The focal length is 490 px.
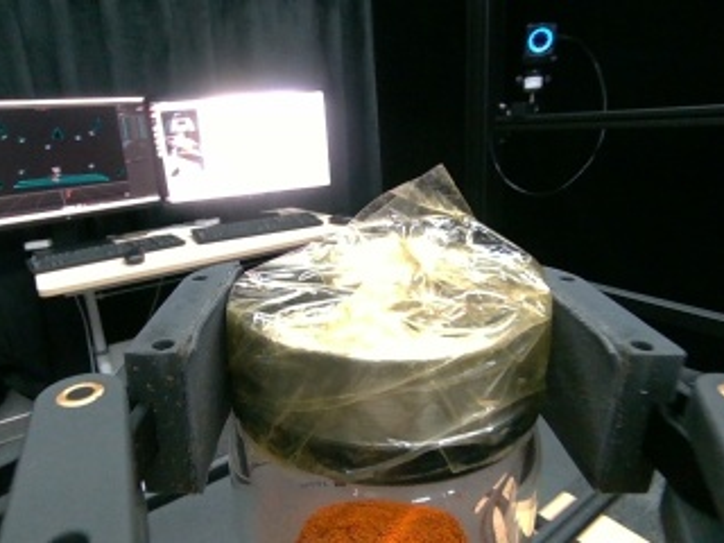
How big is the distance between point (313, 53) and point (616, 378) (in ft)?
7.404

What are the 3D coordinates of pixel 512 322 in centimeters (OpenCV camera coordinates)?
(2.4, 0.8, 7.9)

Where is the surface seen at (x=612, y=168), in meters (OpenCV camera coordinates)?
(0.586, -0.243, 1.199)

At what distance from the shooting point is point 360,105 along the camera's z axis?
86.19 inches

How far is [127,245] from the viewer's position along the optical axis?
5.024ft

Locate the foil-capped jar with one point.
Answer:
(385,349)

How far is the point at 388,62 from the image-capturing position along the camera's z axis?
4.236 ft

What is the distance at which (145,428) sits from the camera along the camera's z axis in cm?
6.8

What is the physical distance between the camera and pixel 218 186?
1.804 metres

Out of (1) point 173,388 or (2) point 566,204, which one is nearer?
(1) point 173,388

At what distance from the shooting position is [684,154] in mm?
1079

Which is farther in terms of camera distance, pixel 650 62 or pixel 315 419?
pixel 650 62

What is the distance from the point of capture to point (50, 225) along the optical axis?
5.102ft

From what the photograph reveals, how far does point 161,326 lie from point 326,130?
1.985 m

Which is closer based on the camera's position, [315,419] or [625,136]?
[315,419]

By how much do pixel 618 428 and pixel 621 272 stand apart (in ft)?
4.267

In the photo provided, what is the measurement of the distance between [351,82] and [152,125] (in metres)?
0.909

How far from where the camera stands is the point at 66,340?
1.690 meters
